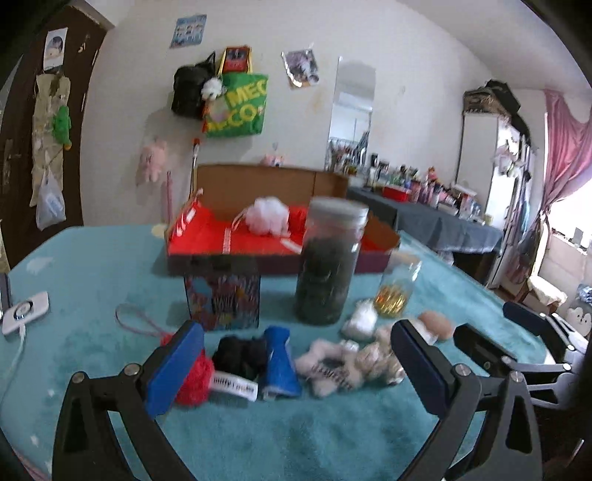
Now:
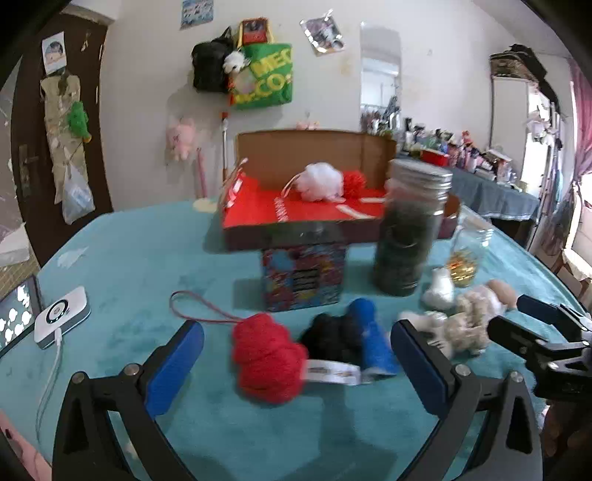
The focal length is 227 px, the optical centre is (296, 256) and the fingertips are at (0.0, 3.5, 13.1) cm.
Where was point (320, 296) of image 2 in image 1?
[240, 320]
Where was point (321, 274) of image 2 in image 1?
[238, 301]
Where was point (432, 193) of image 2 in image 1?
[349, 231]
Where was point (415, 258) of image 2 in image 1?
[331, 291]
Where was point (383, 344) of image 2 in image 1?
[288, 367]
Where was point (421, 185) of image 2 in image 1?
[337, 223]
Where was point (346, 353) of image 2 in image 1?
[249, 371]
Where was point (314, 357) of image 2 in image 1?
[221, 371]
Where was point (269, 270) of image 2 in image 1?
[190, 294]
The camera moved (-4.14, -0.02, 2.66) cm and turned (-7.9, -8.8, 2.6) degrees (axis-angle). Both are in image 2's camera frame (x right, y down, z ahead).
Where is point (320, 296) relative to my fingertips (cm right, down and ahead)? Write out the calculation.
Match in image 1: (240, 320)
Lens distortion: too large to triangulate
Estimated depth ~ 19.9 cm
Right of the camera = (x - centre x) * depth / focal length = (320 - 296) * 19.9 / 227 = 2.1 cm
Down from the camera = (y - centre y) * depth / focal length = (296 - 256) * 19.9 / 227 = 3.5 cm
Offset = (right, down, depth) - fingertips = (2.1, 3.5, 19.9) - (0.0, 3.5, 13.1) = (2.1, 0.0, 6.8) cm
Between the fingers? no
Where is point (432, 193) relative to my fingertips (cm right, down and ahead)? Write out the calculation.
Match in image 1: (349, 231)
Lens distortion: too large to triangulate
Estimated depth ~ 15.6 cm
Right of the camera ~ 11.1 cm
Down from the camera ~ -5.1 cm
Offset = (right, down, depth) - fingertips = (11.1, -5.1, 15.6) - (0.0, 3.5, 13.1) = (11.1, -8.6, 2.5) cm
Between the fingers? no
